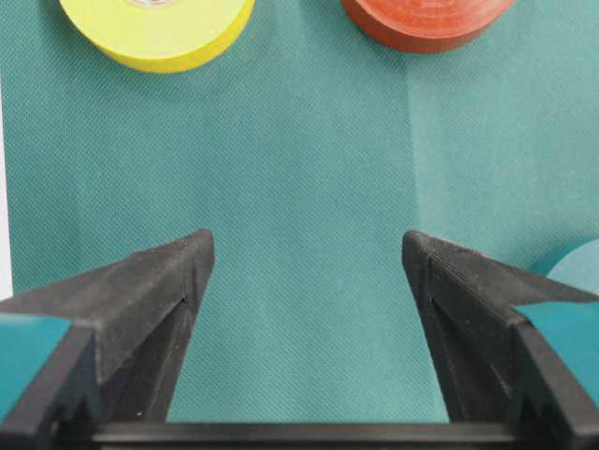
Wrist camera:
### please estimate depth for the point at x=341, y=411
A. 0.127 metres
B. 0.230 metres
B

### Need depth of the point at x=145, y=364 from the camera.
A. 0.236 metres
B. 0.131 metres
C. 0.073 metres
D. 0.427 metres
B

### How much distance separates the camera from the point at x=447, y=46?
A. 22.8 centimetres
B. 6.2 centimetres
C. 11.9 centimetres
A

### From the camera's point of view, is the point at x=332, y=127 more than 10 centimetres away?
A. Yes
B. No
A

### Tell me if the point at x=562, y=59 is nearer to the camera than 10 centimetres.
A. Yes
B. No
B

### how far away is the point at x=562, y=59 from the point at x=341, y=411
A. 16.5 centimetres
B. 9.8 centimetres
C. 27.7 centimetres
A

